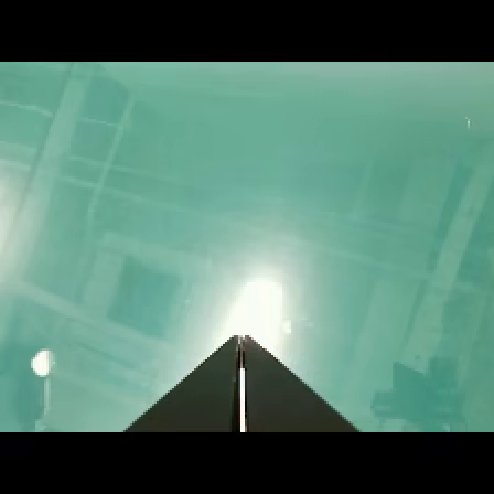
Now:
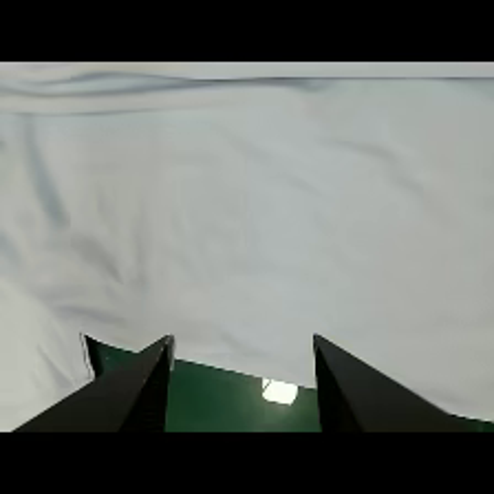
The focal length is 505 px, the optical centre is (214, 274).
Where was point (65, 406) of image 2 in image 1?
on the gripper
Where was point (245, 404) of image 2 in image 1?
out of view
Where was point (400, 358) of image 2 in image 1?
out of view
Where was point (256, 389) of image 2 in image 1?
out of view
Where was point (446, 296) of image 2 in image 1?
out of view
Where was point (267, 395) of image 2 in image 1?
out of view
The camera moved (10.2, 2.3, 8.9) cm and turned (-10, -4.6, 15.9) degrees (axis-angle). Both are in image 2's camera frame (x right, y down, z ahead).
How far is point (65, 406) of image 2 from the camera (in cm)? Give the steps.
Same point in image 1: it moves with the camera, so can't triangulate
Depth: about 11.3 cm
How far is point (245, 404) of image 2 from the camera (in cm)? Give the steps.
Same point in image 1: out of view, so can't triangulate
Depth: about 38.0 cm
